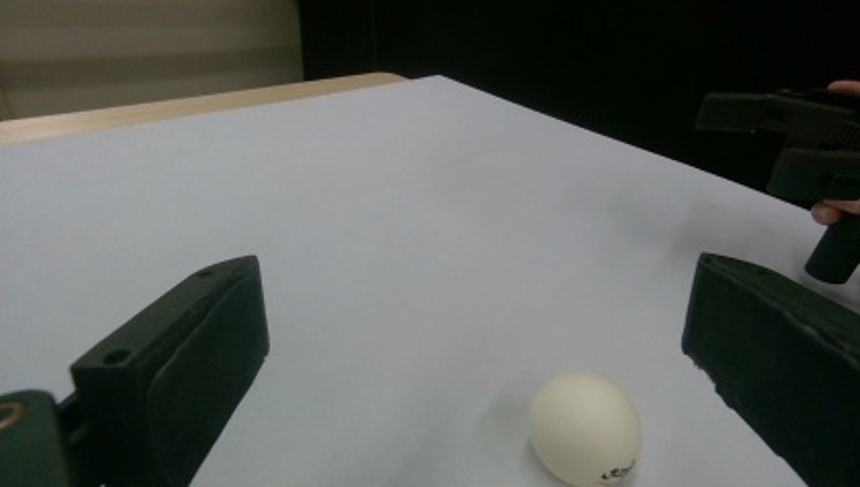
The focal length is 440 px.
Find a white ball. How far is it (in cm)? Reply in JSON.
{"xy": [587, 429], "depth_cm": 15.0}
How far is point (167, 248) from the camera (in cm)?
24.3
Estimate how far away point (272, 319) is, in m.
0.213
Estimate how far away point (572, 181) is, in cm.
39.4
